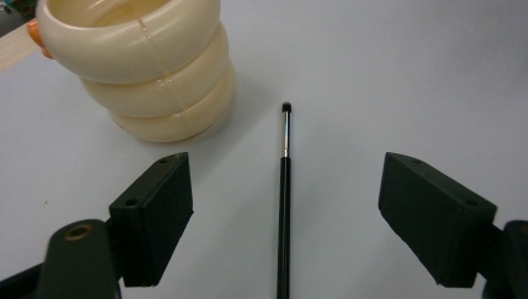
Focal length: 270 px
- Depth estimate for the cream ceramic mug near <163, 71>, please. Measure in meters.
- 0.147 m.
